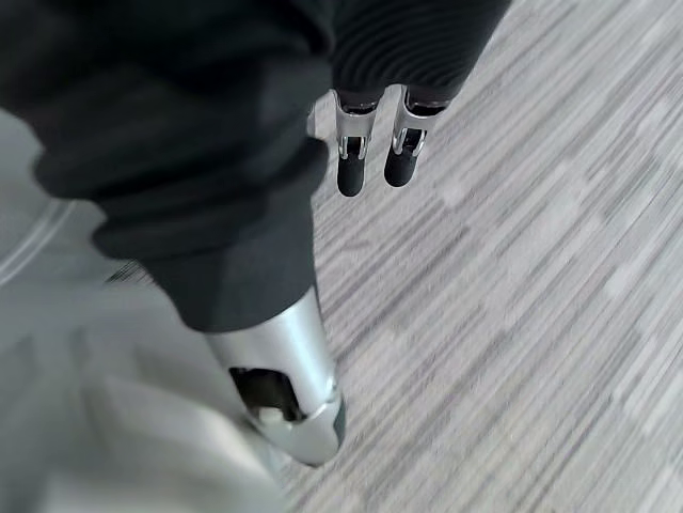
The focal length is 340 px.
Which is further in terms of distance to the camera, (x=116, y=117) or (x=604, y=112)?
(x=604, y=112)

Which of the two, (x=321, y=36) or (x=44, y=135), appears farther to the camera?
(x=44, y=135)

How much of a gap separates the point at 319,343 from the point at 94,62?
0.340 feet

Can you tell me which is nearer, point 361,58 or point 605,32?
point 361,58

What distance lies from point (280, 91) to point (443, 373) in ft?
1.743

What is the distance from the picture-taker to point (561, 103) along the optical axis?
628mm

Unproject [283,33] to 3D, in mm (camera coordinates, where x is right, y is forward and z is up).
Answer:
(-7, 60, 42)

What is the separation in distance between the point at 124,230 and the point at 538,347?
630 millimetres

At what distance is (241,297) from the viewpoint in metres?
0.083

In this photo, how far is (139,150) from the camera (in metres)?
0.063

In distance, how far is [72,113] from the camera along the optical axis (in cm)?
8.0

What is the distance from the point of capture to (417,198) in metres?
0.558

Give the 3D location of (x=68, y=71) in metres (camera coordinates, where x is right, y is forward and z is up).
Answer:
(-0.057, 0.075, 0.045)

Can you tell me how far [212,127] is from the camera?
0.200 feet

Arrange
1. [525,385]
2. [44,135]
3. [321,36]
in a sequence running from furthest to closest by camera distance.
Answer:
1. [525,385]
2. [44,135]
3. [321,36]

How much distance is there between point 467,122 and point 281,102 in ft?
2.070

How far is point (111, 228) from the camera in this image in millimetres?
77

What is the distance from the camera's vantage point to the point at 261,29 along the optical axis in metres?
0.057

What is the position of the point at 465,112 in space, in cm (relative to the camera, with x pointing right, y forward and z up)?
(24.7, 59.5, 28.0)

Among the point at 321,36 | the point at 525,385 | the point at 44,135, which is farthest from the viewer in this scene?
the point at 525,385

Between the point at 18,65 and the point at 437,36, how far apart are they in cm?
9.2

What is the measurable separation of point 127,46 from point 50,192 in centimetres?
5.9

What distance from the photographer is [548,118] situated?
61.9 centimetres
